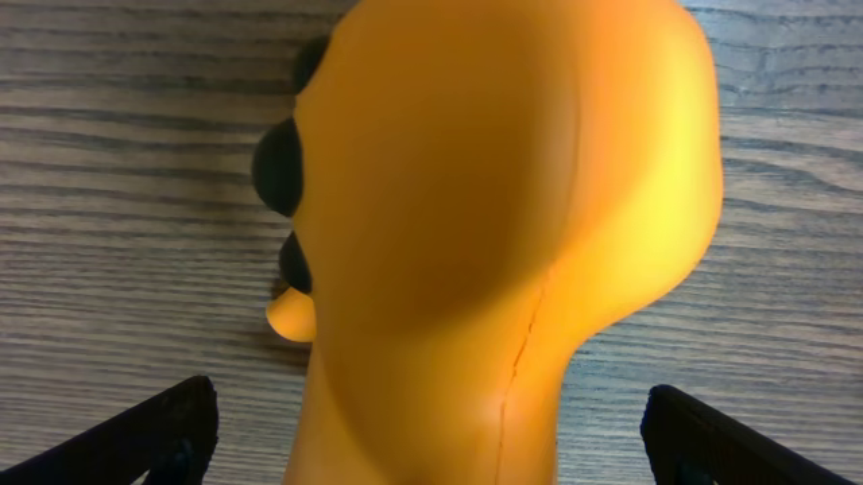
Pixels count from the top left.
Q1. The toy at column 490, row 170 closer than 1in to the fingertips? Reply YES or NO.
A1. NO

